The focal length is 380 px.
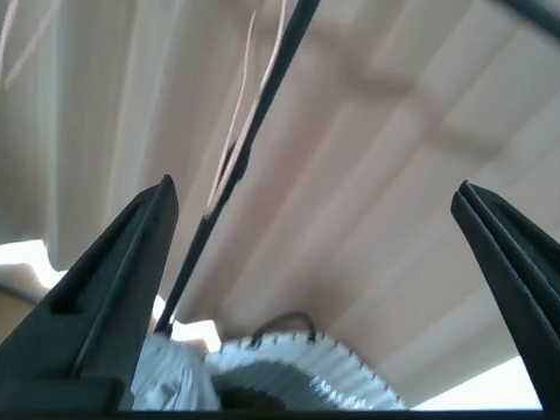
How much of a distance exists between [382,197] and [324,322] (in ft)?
1.494

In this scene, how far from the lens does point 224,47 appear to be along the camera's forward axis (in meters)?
0.606

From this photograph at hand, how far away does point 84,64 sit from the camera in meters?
0.657

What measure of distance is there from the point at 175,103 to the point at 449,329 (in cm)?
79.4

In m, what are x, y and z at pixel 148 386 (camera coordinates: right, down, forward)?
(-0.195, 0.263, 0.567)

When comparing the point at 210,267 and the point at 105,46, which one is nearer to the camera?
the point at 105,46

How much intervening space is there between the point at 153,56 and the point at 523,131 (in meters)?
0.640

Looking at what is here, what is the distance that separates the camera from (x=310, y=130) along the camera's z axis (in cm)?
68.3

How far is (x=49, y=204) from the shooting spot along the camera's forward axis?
94.4 cm

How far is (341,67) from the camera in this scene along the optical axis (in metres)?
0.596

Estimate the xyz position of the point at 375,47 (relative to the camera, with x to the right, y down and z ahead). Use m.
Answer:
(0.145, -0.247, 0.572)

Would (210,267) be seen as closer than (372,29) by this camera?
No

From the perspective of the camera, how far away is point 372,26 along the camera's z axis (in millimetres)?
550

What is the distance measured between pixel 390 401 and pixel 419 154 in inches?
19.55

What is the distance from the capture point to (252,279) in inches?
40.34

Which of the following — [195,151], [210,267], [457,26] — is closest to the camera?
[457,26]

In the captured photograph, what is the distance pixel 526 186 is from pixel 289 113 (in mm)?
470

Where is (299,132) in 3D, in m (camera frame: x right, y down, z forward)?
(0.035, -0.140, 0.690)

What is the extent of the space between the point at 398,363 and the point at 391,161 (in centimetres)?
60.6

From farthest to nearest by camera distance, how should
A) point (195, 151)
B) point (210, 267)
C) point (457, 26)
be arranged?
point (210, 267), point (195, 151), point (457, 26)

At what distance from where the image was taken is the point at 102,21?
0.592 m

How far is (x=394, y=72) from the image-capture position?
0.598 meters

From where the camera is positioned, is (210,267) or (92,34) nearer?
(92,34)
